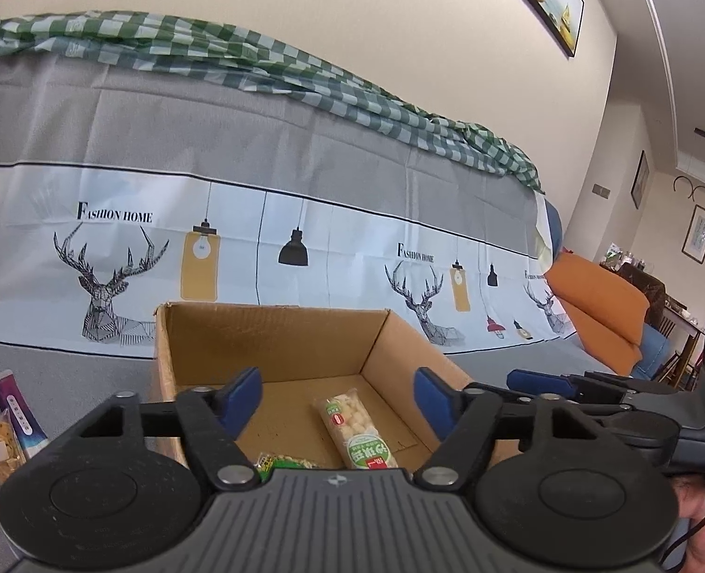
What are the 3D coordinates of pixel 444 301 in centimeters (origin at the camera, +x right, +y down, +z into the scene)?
(21.9, 3.4, 80.7)

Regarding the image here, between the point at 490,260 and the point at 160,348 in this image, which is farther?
the point at 490,260

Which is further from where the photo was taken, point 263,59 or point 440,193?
point 440,193

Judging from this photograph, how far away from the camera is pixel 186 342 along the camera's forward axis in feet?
0.994

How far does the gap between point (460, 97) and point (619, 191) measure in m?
2.480

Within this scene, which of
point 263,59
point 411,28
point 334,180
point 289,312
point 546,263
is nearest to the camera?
point 289,312

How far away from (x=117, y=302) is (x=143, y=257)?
80mm

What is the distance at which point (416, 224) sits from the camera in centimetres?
77.2

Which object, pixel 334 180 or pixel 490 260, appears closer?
pixel 334 180

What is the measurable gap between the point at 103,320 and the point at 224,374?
0.215 metres

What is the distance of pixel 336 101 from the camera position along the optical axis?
23.15 inches

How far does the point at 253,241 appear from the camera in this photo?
0.566 m

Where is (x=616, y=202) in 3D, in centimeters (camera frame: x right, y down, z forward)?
(237.0, -75.0, 238.2)

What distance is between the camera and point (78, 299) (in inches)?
15.04

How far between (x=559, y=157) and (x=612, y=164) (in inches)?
65.17

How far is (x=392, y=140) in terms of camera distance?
2.304 feet

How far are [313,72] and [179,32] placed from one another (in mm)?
259

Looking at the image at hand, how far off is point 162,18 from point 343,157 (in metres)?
0.471

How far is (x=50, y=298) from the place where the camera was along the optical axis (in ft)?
1.151

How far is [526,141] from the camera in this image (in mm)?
1174

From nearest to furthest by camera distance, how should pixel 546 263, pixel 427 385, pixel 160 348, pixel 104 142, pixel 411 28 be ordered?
pixel 427 385
pixel 160 348
pixel 104 142
pixel 411 28
pixel 546 263

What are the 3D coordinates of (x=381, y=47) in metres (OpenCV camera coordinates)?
(0.079, -0.607, 0.729)

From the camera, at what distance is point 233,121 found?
50.0 cm
